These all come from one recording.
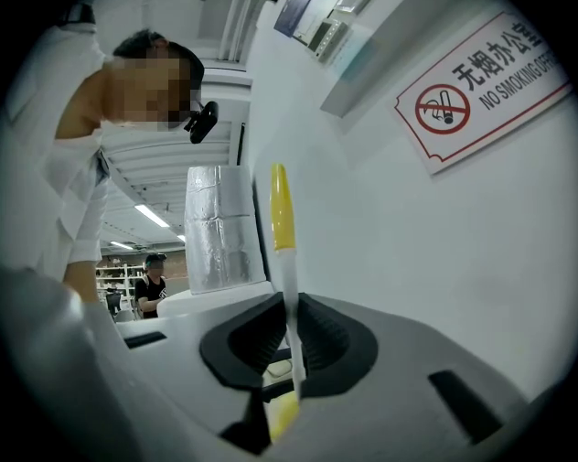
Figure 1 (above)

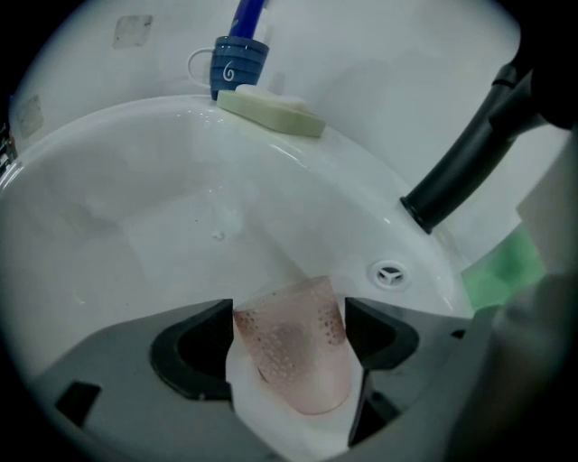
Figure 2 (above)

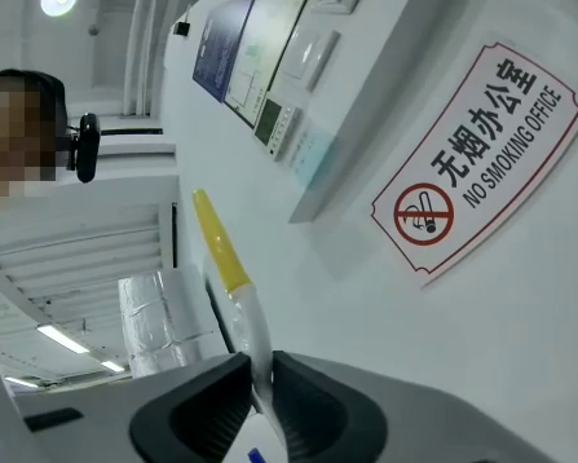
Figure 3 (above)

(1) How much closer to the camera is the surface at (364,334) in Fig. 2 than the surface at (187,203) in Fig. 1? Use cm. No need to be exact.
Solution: 53 cm.
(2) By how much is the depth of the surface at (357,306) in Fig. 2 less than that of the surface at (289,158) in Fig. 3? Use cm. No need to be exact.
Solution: 21 cm.
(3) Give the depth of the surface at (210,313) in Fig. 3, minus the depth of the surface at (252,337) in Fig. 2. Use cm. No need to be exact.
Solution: 61 cm.
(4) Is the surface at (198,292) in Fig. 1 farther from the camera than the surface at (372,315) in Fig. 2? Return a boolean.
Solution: True
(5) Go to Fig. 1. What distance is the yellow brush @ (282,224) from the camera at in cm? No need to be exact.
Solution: About 10 cm.
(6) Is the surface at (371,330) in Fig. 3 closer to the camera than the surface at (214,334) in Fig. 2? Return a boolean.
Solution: False
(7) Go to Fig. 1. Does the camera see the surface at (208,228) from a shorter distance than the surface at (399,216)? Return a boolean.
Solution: False
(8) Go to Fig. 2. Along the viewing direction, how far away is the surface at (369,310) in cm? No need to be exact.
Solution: About 7 cm.
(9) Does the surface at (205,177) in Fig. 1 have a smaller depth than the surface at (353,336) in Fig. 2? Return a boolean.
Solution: False
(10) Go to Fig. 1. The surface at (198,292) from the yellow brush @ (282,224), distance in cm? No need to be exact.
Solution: About 65 cm.
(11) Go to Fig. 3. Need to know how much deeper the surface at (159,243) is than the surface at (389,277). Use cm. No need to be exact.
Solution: About 156 cm.
